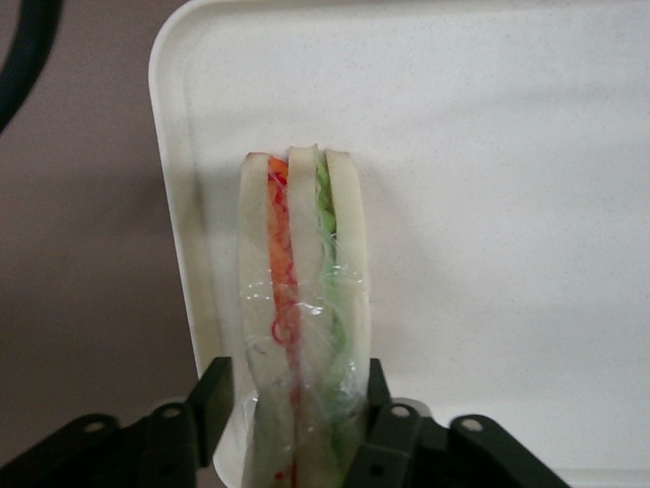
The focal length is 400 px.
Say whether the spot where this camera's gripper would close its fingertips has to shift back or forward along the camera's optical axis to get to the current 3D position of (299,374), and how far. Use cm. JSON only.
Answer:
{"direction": "back", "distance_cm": 3.4}

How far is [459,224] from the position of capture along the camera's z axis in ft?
0.610

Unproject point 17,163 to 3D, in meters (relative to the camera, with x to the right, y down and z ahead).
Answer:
(-0.150, -0.042, 0.190)

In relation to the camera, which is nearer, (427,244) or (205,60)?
(205,60)

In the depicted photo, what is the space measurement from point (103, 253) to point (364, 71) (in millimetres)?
157

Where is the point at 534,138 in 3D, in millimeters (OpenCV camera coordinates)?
(91, -49, 173)

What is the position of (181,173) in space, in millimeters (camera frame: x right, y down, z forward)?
(-68, -35, 183)

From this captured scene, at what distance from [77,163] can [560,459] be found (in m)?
0.303

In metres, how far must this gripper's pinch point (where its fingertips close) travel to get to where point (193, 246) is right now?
0.082

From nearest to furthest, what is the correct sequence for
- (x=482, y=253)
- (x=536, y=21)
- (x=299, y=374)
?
(x=299, y=374) < (x=536, y=21) < (x=482, y=253)

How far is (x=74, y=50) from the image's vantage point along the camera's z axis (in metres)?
0.173

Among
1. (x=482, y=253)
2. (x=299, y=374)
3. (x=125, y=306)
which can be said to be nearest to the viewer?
(x=299, y=374)

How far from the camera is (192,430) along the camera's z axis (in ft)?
0.357

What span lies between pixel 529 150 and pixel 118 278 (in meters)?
0.211

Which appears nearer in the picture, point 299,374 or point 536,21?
point 299,374

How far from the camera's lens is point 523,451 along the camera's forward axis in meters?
0.096

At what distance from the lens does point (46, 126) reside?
0.602ft

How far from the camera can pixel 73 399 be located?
23.2 cm

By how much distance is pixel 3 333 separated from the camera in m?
0.220

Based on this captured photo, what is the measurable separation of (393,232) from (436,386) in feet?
0.299

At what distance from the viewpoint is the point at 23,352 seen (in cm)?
22.3

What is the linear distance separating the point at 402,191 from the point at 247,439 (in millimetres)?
121

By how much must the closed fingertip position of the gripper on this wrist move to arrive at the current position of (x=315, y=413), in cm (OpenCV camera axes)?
(0.8, 0.0, -3.7)

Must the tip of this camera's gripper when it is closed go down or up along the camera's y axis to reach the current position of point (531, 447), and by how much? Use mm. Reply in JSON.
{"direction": "down", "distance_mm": 61}

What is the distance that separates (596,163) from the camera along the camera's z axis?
174 millimetres

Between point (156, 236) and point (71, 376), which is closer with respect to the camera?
point (156, 236)

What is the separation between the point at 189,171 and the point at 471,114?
0.426 ft
